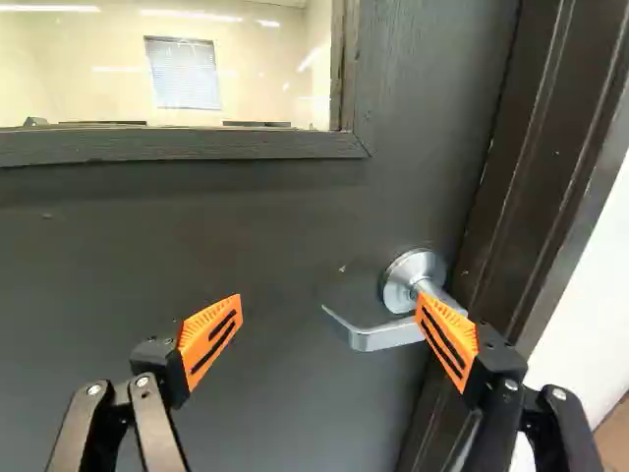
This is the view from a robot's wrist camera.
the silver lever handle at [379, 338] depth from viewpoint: 210 mm.
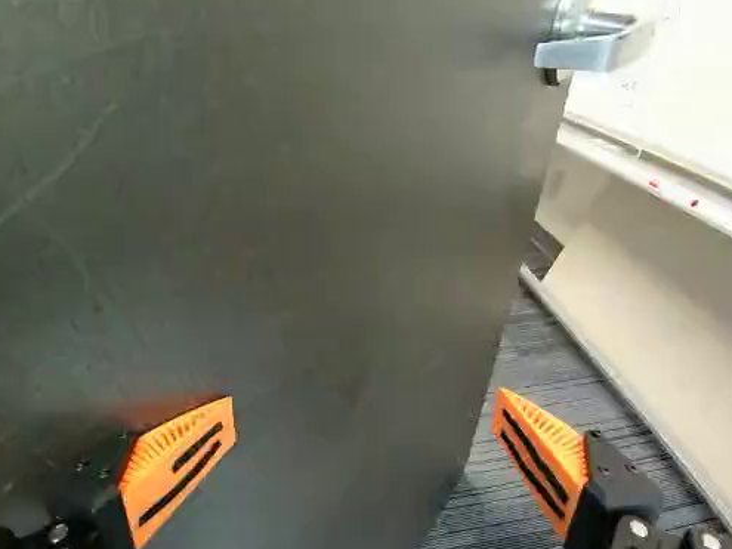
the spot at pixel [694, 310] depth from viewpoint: 943 mm.
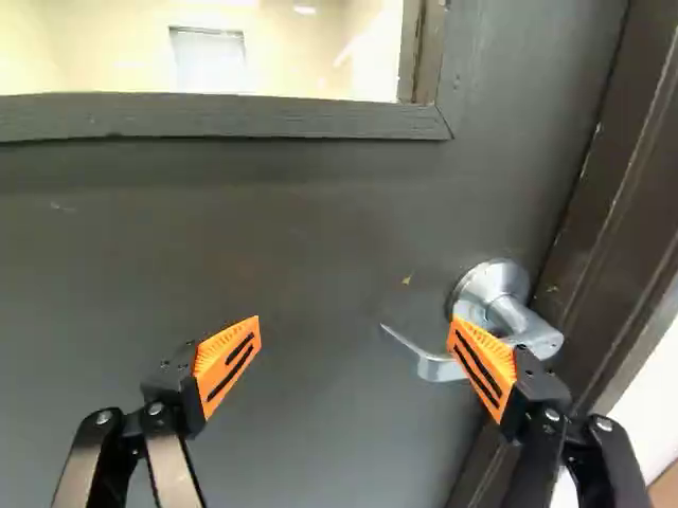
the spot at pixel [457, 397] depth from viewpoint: 325 mm.
